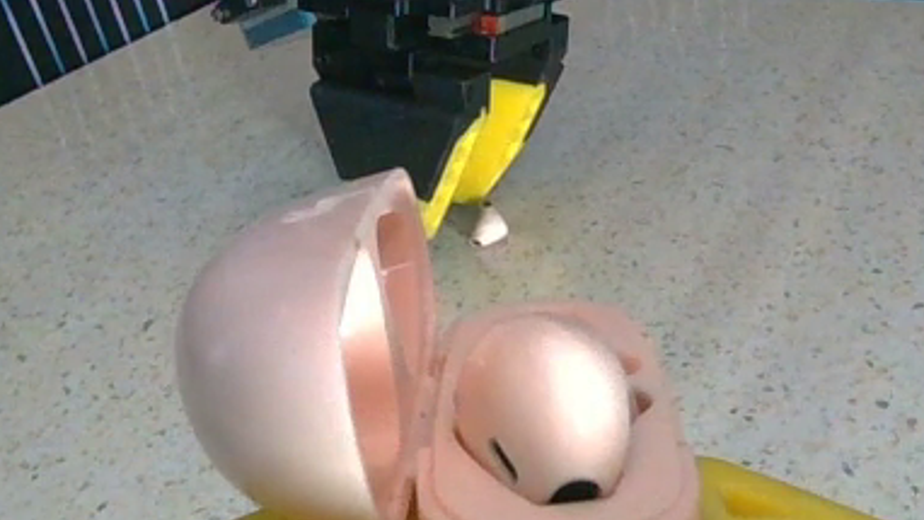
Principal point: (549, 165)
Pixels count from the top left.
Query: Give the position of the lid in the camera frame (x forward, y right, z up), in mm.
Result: (61, -15, -10)
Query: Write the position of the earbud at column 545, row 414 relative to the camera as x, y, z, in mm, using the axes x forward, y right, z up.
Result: (64, 0, -17)
